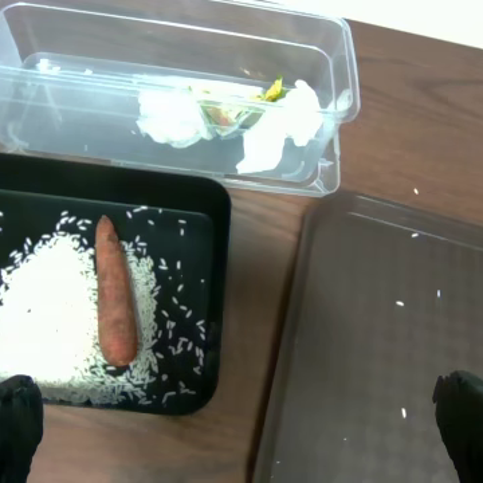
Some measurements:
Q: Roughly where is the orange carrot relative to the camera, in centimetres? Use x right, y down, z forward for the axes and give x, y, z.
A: (-8.2, 6.1, 30.2)
